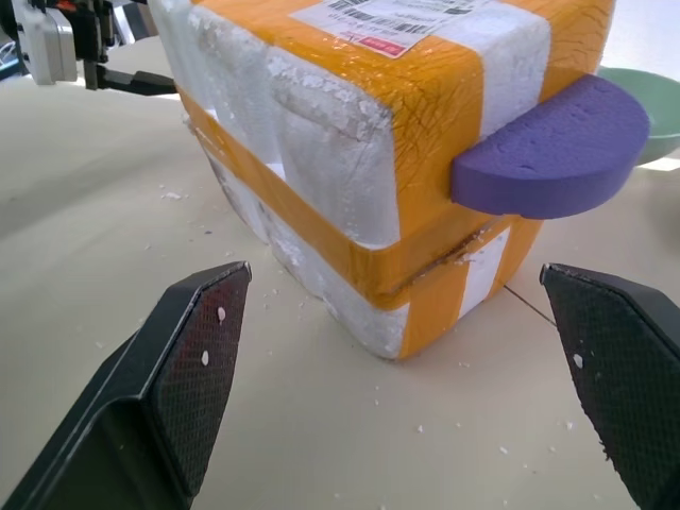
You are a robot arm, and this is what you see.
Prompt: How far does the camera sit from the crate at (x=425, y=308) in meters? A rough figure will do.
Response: 0.24

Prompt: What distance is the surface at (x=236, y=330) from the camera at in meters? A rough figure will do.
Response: 0.09

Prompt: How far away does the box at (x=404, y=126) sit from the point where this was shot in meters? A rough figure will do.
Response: 0.13

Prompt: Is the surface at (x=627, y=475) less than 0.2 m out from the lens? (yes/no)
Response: yes

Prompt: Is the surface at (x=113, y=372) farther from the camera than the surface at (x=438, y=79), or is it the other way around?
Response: surface at (x=438, y=79)

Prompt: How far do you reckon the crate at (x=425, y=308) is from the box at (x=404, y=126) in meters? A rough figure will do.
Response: 0.14

